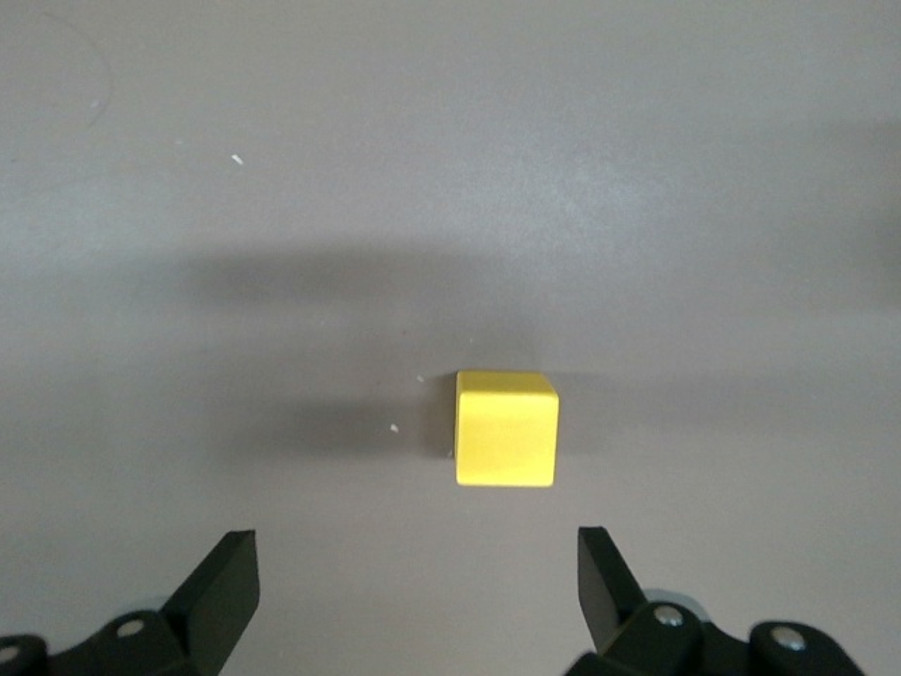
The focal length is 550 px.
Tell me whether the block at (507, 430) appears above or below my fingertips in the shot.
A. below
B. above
B

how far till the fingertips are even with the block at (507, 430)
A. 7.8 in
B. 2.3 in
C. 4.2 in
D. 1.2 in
C

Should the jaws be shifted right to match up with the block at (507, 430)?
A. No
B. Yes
B

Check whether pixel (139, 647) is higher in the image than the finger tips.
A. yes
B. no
B

